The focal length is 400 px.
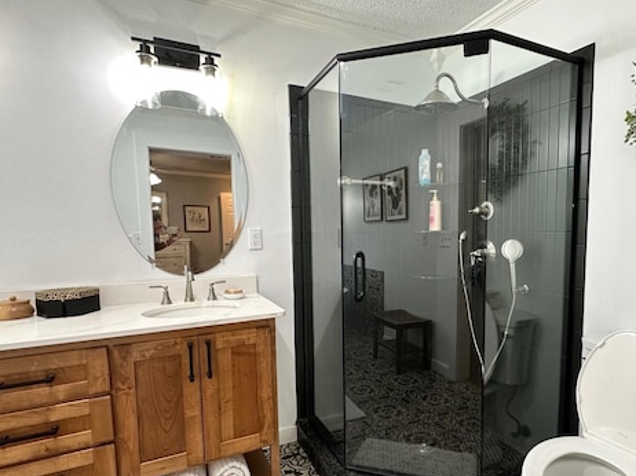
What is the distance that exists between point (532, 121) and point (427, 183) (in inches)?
23.5

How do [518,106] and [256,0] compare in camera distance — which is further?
[256,0]

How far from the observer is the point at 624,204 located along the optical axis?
5.37ft

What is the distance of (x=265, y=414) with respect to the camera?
1815mm

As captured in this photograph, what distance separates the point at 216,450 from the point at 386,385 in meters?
0.90

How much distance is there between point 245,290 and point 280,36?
4.83 feet

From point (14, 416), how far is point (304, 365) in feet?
4.63

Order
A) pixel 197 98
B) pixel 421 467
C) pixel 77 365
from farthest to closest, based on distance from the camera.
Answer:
pixel 197 98 → pixel 421 467 → pixel 77 365

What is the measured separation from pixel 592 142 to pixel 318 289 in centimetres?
164

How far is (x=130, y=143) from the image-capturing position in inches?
84.6

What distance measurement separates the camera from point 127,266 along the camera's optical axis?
2.14 metres

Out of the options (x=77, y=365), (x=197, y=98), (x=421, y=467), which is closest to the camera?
(x=77, y=365)

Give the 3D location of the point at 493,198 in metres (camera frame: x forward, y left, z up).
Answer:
(1.86, -0.86, 0.19)

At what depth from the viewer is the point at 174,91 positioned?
223 cm

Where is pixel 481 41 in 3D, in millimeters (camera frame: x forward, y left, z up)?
(1698, -716, 846)

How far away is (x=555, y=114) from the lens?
6.22ft

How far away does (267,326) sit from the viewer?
1.81 m

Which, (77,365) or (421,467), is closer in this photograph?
(77,365)

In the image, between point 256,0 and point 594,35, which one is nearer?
point 594,35

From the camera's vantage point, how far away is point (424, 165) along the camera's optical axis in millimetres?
2101

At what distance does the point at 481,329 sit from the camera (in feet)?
6.20

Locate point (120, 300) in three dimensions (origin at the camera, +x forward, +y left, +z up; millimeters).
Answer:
(2105, 967, -321)

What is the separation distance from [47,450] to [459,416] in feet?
5.71
